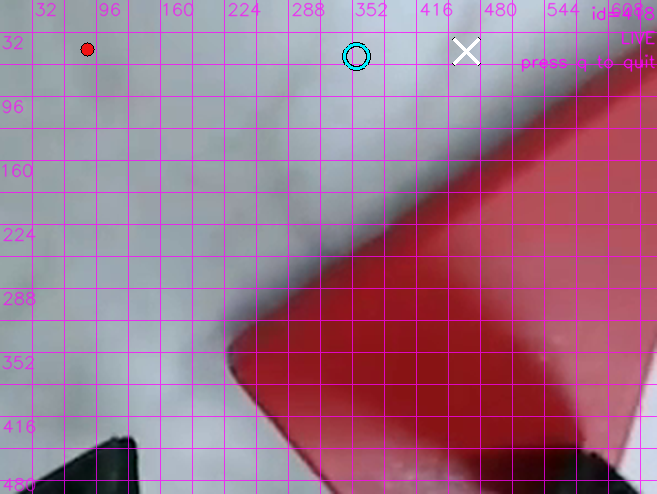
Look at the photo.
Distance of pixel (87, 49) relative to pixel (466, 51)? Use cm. 4.6cm
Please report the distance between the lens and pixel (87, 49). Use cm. 12.2cm
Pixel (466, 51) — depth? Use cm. 12.9cm
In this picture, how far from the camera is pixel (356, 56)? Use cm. 12.8cm
